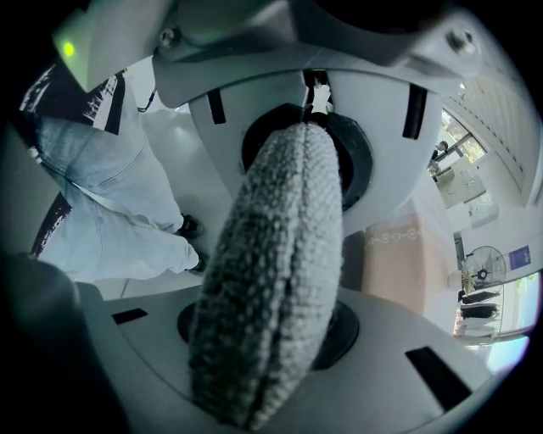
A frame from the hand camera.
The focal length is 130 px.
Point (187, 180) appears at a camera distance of 87.0 cm.
